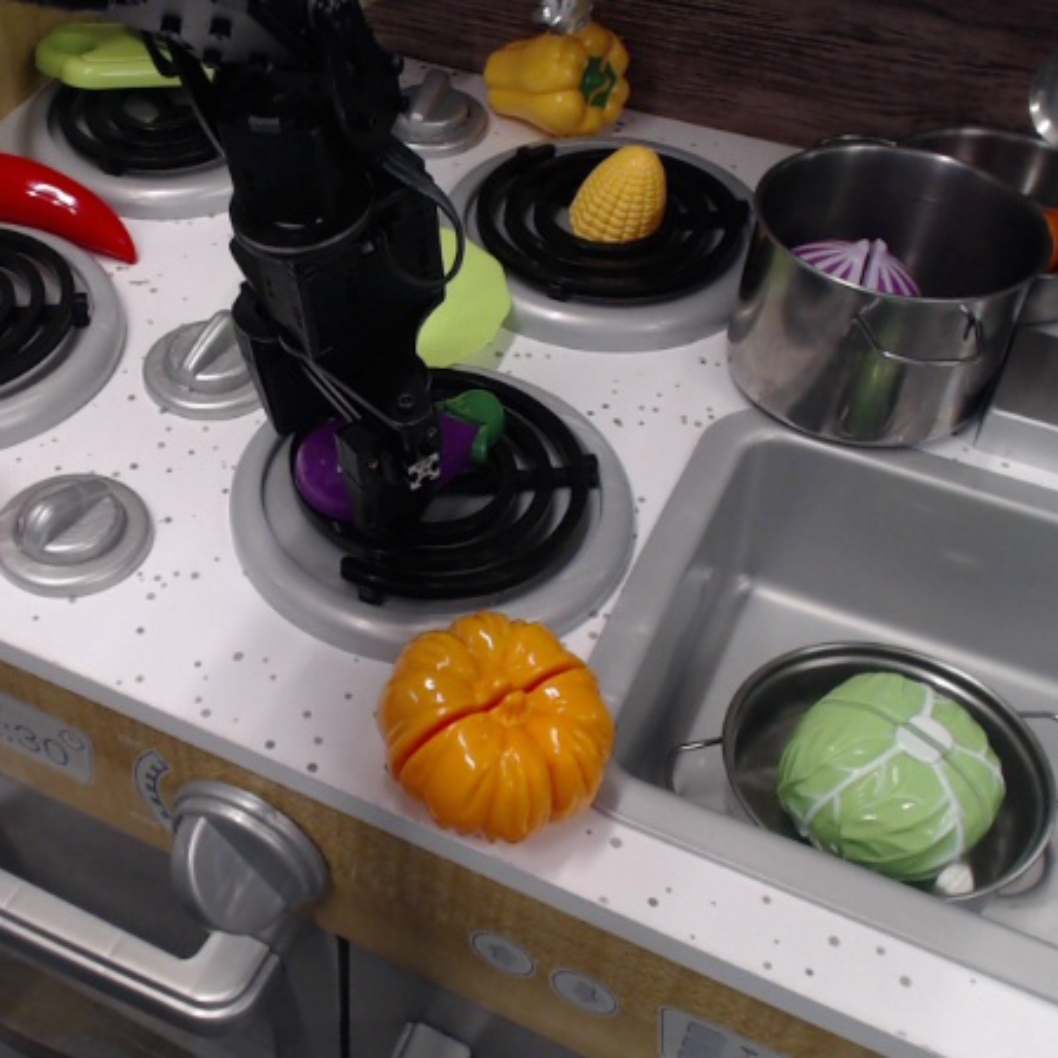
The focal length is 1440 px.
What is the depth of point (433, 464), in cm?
41.5
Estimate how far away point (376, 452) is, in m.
0.41
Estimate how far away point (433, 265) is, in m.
0.42
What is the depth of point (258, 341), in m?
0.46
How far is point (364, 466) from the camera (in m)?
0.42
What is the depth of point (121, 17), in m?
0.32
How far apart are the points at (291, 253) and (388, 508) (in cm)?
10.1
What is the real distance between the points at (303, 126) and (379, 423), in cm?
9.1
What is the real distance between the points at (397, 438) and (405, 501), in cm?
4.2
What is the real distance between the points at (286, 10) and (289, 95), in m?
0.05
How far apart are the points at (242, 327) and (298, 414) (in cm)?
4.4
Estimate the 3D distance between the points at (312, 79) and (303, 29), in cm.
3.9
